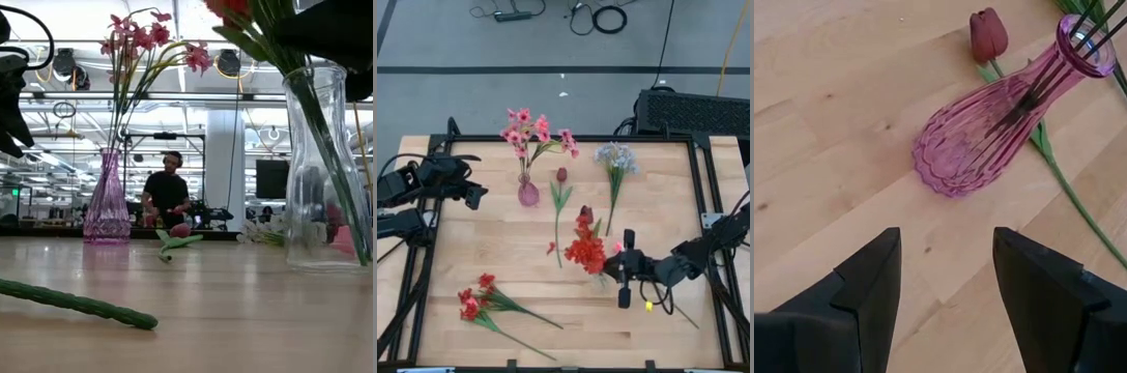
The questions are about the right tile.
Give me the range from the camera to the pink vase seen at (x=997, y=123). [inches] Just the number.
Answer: 8
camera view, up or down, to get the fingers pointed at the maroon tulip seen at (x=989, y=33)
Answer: up
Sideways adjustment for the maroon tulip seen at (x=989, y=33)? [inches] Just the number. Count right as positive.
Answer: +2
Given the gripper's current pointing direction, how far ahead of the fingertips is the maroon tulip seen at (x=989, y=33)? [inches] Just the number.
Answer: 10
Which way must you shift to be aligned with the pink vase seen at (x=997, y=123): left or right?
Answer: right
